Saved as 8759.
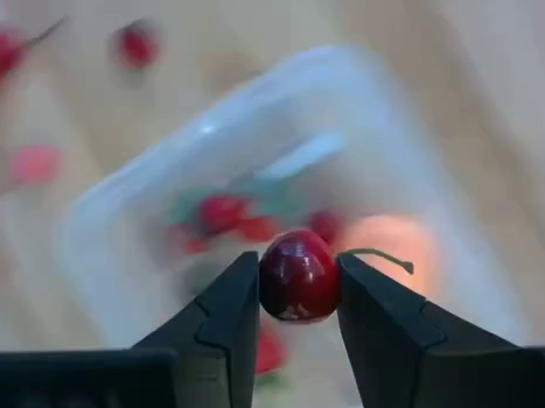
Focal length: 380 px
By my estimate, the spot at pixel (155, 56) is 9.6 in from the camera.
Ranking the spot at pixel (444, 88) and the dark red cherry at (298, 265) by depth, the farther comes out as the spot at pixel (444, 88).
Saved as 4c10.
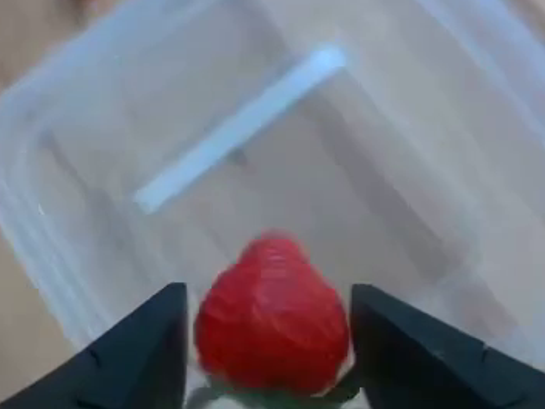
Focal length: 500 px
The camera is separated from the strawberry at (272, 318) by 3.4 in.
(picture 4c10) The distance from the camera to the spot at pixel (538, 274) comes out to 8.8 in.
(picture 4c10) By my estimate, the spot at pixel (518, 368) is 2.8 in from the camera.
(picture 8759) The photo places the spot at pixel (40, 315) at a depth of 11.0 in.
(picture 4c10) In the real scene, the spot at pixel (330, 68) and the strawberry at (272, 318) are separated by 6.9 in, point to point.
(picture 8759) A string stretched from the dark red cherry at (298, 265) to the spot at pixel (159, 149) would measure 7.2 in.
